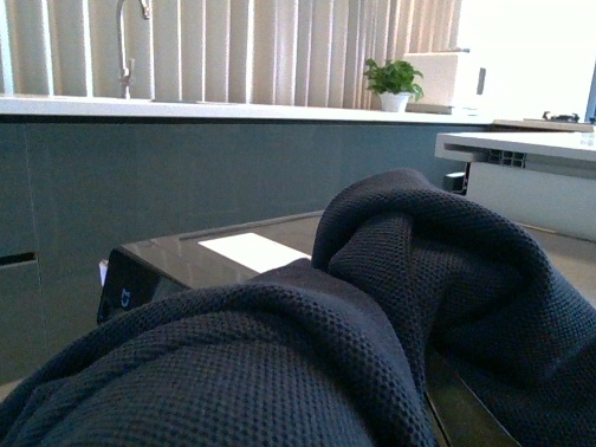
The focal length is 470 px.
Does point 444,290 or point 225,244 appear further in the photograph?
point 225,244

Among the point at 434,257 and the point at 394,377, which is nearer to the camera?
the point at 394,377

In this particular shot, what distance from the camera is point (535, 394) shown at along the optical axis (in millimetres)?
86

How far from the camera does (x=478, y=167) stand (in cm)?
76.5

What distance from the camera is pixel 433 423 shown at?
0.246ft

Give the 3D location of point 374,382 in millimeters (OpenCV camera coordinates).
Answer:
(10, 21, 62)

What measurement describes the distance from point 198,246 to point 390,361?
449 mm

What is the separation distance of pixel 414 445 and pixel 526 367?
3.6 centimetres

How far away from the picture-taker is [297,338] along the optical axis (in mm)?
65

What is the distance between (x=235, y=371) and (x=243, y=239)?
1.568ft

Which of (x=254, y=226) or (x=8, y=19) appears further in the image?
(x=8, y=19)

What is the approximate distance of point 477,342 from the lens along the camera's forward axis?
8.8 centimetres

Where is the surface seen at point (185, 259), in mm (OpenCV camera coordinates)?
(-108, 35, 459)

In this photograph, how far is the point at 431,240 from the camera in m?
0.089

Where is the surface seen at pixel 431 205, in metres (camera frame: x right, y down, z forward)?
(0.025, -0.003, 0.087)

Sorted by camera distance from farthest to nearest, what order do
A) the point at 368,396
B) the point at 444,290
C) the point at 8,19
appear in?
the point at 8,19 > the point at 444,290 > the point at 368,396

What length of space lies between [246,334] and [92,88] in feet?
6.214

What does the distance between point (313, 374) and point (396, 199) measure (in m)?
0.041

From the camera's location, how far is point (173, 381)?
0.203 feet

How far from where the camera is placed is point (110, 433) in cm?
5.9

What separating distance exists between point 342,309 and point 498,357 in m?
0.039

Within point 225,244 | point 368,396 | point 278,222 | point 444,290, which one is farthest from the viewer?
point 278,222

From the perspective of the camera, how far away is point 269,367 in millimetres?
62
